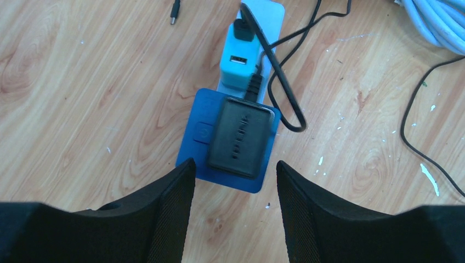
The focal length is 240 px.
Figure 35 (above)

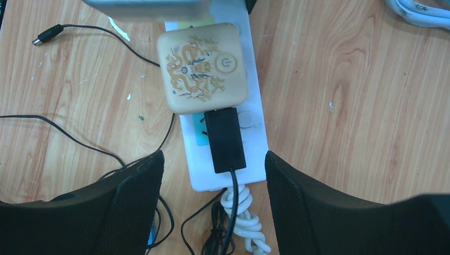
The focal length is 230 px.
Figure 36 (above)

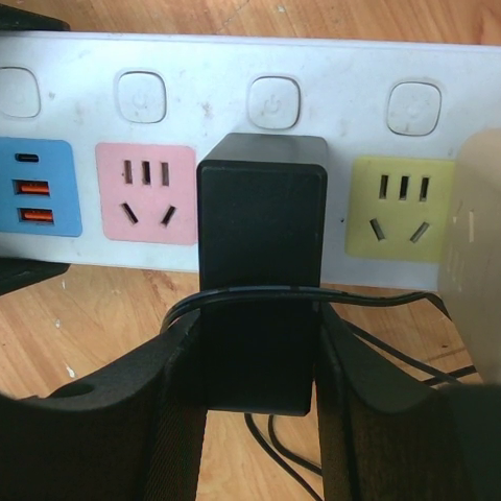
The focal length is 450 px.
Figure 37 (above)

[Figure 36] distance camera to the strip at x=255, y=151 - 21.1 cm
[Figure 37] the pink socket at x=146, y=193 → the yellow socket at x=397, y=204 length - 8.3 cm
